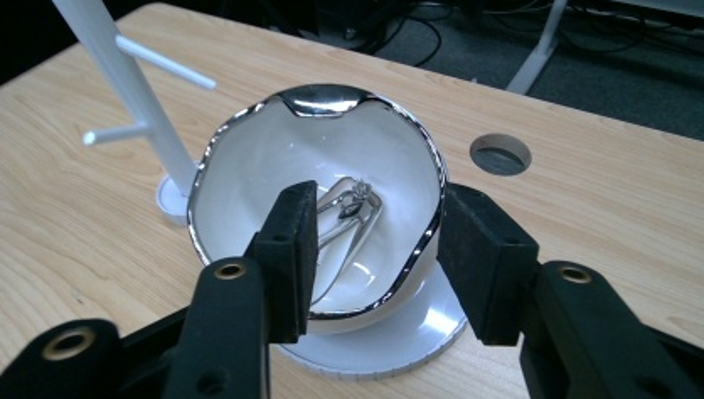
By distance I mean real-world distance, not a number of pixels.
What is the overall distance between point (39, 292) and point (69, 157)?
145mm

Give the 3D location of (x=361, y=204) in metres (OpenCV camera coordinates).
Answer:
(0.006, 0.003, 0.231)

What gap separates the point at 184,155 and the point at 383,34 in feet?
4.908

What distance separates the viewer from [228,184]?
0.214 meters

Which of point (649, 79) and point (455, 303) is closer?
point (455, 303)

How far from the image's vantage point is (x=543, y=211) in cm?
27.1

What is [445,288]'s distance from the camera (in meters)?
0.226

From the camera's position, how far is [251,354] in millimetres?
51

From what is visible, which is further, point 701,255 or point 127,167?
point 127,167

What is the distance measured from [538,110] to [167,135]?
31.2 cm

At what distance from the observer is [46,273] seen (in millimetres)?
271

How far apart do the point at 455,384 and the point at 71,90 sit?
0.494 meters

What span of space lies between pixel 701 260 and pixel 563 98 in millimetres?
1221

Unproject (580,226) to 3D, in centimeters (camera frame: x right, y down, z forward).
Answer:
(16.3, 1.9, 26.1)

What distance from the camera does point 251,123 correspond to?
0.205m

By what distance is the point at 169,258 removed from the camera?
27.1 cm

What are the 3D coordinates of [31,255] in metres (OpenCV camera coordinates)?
(-0.250, 0.043, 0.282)

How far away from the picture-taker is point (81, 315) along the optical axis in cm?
24.8

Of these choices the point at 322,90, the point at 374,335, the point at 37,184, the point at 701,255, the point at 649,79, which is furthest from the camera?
the point at 649,79

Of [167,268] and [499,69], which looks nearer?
[167,268]

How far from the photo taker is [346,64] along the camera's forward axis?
0.402m

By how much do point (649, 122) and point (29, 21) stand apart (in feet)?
5.210

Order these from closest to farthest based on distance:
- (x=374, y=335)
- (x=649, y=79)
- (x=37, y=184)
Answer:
1. (x=374, y=335)
2. (x=37, y=184)
3. (x=649, y=79)
